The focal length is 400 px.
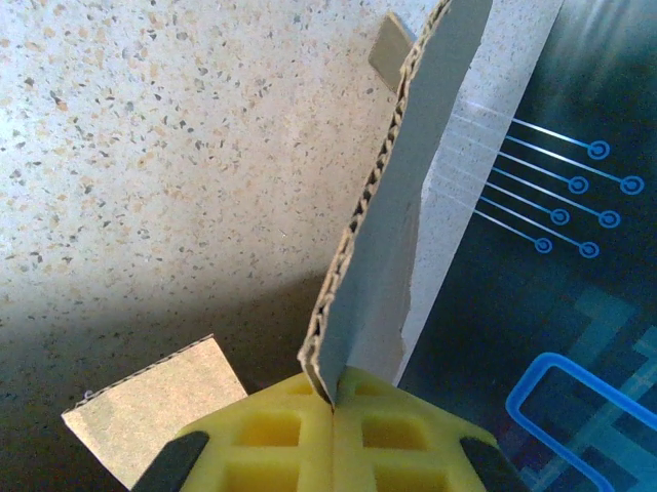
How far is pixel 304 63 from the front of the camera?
188mm

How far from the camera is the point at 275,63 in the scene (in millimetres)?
177

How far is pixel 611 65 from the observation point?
1.124 ft

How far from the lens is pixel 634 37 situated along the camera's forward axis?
1.074 feet

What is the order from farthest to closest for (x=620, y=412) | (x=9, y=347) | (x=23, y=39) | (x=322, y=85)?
(x=620, y=412) → (x=322, y=85) → (x=9, y=347) → (x=23, y=39)

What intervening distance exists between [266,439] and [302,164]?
0.171 meters

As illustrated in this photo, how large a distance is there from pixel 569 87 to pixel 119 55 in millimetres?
387

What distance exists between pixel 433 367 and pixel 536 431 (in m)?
0.152

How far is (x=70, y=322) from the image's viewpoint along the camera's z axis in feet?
0.562

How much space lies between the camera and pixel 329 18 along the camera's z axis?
184 mm

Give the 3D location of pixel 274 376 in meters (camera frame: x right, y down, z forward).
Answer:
(-0.045, 0.110, 0.335)

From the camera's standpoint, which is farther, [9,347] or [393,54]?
[393,54]

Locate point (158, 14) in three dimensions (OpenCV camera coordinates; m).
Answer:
(-0.058, -0.079, 0.134)

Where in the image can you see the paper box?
(396, 226)

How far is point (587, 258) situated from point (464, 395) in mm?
274

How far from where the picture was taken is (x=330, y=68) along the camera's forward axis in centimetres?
20.1

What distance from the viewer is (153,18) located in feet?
0.439

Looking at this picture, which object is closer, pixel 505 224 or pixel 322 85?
pixel 322 85
